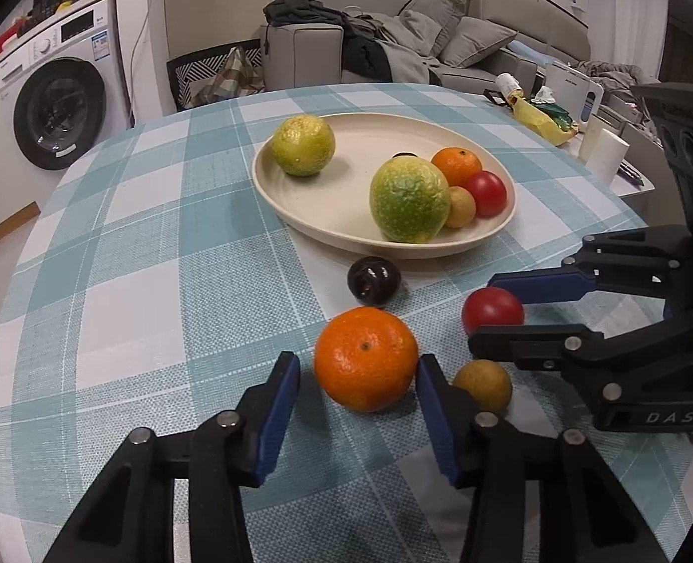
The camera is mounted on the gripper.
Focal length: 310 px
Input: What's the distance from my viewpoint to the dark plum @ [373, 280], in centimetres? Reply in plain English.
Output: The distance between the lens and the dark plum @ [373, 280] is 17.6 centimetres.
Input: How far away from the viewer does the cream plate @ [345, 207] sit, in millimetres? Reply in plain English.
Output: Looking through the camera, the cream plate @ [345, 207] is about 251 millimetres away.
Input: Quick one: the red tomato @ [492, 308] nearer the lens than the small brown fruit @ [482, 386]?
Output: nope
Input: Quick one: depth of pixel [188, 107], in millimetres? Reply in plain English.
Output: Relative to the camera, pixel [188, 107] sits at a depth of 1687 millimetres.
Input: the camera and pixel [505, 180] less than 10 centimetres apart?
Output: nope
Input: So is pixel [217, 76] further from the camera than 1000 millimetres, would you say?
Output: yep
